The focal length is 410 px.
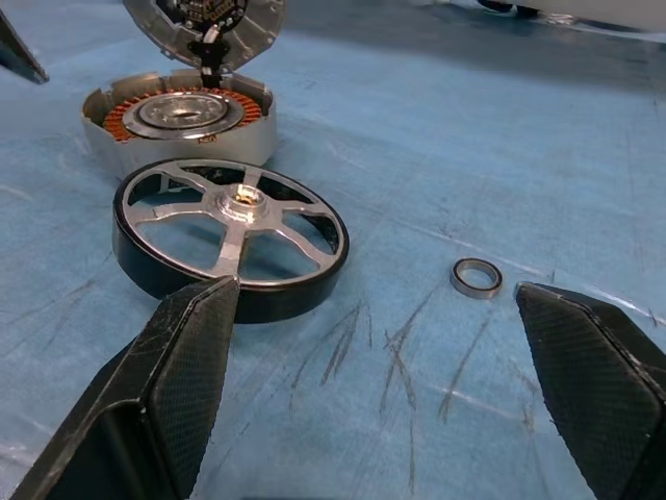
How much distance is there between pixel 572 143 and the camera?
262 millimetres

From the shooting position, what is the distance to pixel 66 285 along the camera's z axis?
0.512 feet

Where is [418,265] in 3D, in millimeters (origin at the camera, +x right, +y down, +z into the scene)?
(38, 6, 174)

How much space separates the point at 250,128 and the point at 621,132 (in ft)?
0.820

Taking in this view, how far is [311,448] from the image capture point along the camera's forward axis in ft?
0.378

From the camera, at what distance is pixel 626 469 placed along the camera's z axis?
6.4 cm

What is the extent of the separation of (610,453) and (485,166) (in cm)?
19.3

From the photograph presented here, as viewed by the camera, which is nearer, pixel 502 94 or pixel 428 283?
pixel 428 283

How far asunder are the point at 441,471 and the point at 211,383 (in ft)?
0.232

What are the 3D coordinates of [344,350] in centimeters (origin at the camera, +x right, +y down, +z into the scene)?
(0.5, 3.4, 14.1)

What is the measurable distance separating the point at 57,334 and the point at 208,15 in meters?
0.183

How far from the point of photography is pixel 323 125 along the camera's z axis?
269 mm

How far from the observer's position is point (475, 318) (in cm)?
15.3

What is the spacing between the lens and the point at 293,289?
13.4cm

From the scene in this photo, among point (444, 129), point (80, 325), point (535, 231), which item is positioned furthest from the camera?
point (444, 129)

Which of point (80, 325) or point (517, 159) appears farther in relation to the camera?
point (517, 159)

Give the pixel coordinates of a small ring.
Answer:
[478, 277]

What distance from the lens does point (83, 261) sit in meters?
0.166
